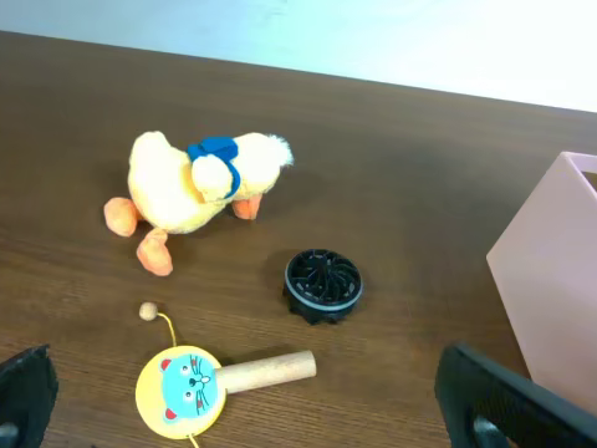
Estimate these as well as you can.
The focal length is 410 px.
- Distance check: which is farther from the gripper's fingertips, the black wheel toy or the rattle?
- The black wheel toy
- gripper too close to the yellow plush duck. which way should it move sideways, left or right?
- Right
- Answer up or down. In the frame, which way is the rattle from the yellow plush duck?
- Down
